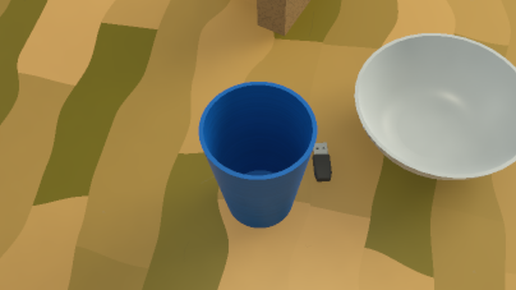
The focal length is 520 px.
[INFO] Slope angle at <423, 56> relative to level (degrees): 58°
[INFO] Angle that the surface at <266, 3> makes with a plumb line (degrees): 0°
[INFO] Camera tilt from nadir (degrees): 33°
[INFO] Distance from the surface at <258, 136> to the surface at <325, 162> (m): 0.068 meters
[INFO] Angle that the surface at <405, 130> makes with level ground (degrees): 0°
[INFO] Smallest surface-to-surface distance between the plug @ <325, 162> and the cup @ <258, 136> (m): 0.021 meters
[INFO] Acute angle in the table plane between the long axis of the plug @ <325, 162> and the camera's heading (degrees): 1°
